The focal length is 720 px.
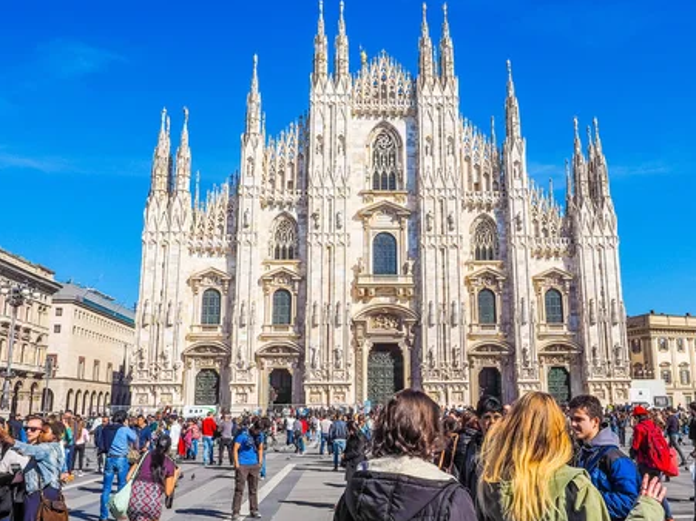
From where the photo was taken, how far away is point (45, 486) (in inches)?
272

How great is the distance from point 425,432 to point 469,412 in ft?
20.6

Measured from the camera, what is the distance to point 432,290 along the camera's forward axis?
40774mm

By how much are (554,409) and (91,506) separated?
1227 centimetres

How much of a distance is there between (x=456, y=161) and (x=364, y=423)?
994 inches

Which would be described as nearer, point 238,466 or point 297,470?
point 238,466

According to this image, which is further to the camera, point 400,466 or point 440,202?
point 440,202

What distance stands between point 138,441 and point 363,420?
8.78 metres

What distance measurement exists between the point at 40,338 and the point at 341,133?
30.8m

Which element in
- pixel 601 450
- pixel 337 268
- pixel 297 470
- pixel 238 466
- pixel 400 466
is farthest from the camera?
pixel 337 268

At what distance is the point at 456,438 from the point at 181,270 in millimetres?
35092

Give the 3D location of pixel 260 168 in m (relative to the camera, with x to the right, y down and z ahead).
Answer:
(-5.06, -5.32, 42.16)

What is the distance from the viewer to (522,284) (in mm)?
40758

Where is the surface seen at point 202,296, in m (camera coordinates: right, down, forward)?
(-8.19, 2.04, 41.68)

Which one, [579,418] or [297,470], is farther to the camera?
[297,470]

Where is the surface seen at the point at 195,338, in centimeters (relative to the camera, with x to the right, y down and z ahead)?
(-849, 433, 4105)

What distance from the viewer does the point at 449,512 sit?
2.86m

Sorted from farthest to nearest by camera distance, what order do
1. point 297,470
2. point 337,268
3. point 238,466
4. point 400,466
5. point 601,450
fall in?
point 337,268, point 297,470, point 238,466, point 601,450, point 400,466

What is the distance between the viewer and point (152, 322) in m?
40.2

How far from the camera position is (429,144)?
140ft

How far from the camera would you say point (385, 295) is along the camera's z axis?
136ft

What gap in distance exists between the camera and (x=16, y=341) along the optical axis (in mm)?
53110

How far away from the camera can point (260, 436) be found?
11.9m
